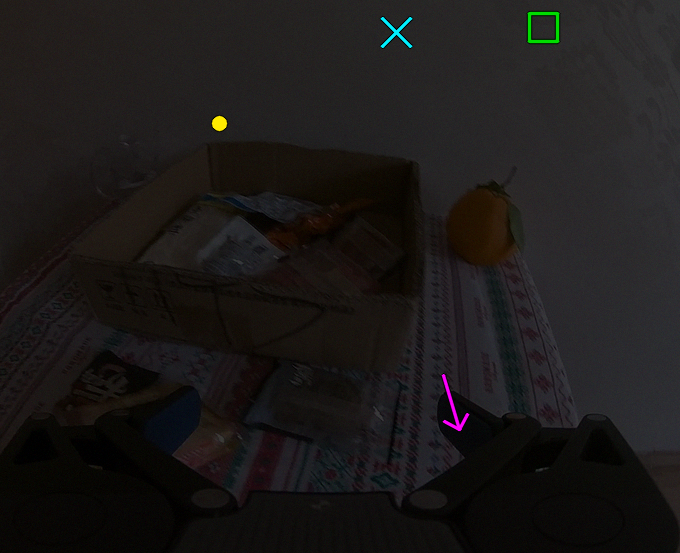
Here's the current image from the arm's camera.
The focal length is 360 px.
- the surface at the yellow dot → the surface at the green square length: 41.2cm.
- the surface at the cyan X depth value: 33.8cm.
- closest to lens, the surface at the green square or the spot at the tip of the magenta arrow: The spot at the tip of the magenta arrow.
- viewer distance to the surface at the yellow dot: 42.9cm.
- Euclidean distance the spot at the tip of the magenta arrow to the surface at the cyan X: 39.3cm.
